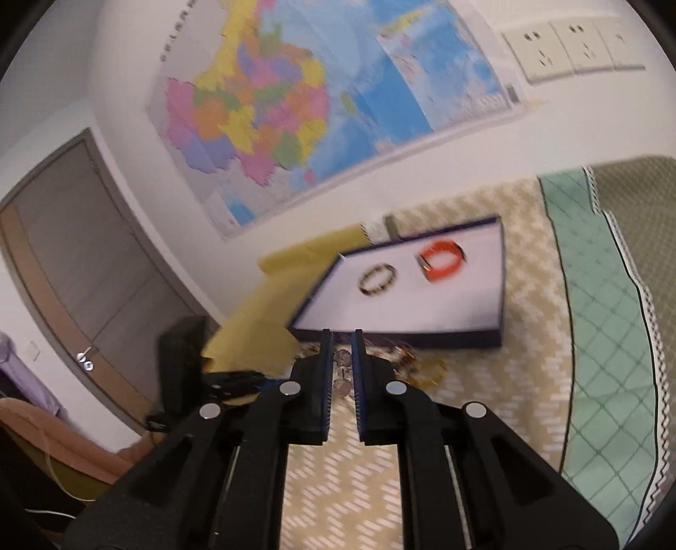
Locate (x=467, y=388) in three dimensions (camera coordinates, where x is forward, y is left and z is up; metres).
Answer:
(0.189, -0.110, -0.101)

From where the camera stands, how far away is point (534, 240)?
10.29 inches

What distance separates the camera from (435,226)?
16.82 inches

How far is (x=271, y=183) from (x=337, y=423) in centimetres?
54.1

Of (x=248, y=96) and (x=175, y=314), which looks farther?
(x=175, y=314)

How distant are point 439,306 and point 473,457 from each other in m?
0.255

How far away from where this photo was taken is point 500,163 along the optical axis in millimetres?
324

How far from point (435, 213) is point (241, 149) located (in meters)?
0.475

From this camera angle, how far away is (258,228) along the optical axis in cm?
73.7

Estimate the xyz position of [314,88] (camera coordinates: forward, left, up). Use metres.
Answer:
(0.380, 0.046, 0.327)

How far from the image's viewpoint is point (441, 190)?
1.341ft

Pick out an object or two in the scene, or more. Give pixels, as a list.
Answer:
- beads (342, 372)

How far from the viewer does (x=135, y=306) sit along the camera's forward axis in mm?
1163

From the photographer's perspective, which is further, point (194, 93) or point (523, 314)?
point (194, 93)

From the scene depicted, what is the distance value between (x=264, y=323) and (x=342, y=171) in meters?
0.343

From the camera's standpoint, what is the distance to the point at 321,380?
8.4 cm

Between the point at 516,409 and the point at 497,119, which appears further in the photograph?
the point at 497,119

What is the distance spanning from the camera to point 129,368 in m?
1.063
